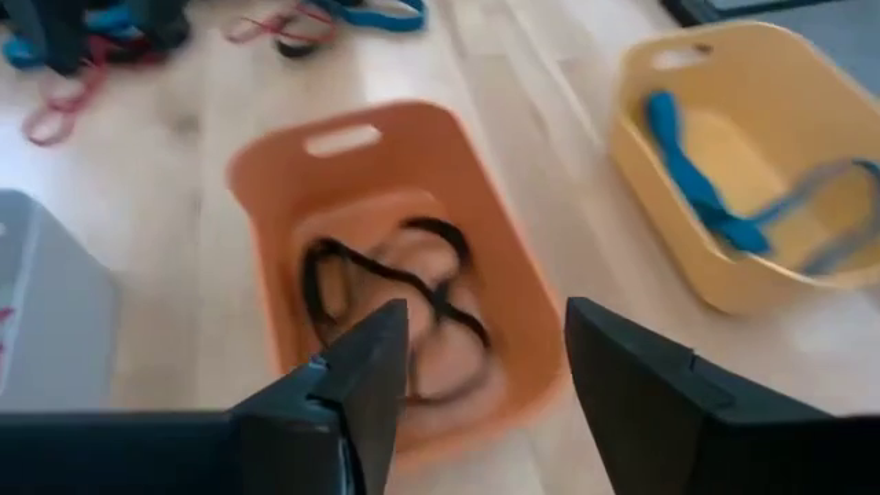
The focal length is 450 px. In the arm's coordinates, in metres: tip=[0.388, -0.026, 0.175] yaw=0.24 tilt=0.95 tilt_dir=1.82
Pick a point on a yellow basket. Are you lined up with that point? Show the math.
Yellow basket: at (780, 117)
Going straight down, the gripper lands at: (459, 449)
Error right in the picture ≈ 0.250 m
Error up in the picture ≈ 0.228 m
Picture right, in the arm's axes = (cos(yaw), sin(yaw)) = (cos(0.24), sin(0.24)) = (0.971, 0.238)
Picture up, in the arm's axes = (-sin(yaw), cos(yaw)) = (-0.238, 0.971)
Move = error right × picture right + error up × picture up = 0.250 × (0.971, 0.238) + 0.228 × (-0.238, 0.971) = (0.188, 0.281) m
New position = tip + move = (0.388, -0.026) + (0.188, 0.281) = (0.576, 0.255) m
Length of the move = √(0.188² + 0.281²) = 0.338 m
Lined up (within 0.02 m)? 0.338 ≥ 0.02, so no
